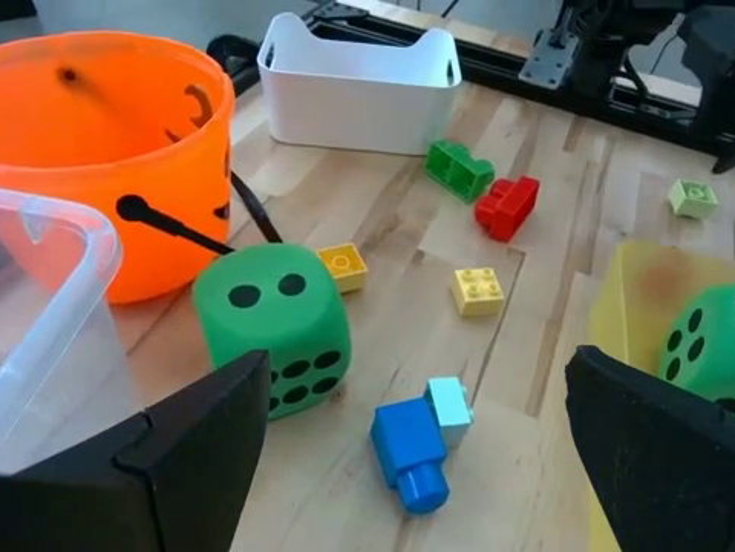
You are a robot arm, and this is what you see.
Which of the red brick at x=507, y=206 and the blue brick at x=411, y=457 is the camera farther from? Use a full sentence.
Between the red brick at x=507, y=206 and the blue brick at x=411, y=457, the one lying at greater depth is the red brick.
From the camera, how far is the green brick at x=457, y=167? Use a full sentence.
The distance between the camera and the green brick at x=457, y=167 comes out to 475 millimeters.
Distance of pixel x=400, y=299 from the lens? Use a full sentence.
The estimated depth of pixel x=400, y=299 from the camera is 391 millimeters.
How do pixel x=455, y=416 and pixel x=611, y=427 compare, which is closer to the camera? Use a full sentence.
Between pixel x=455, y=416 and pixel x=611, y=427, the one more in the foreground is pixel x=611, y=427.
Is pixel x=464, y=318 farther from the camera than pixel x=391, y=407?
yes
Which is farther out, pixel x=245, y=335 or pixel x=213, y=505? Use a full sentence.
Of pixel x=245, y=335 and pixel x=213, y=505, the one with the larger depth is pixel x=245, y=335.
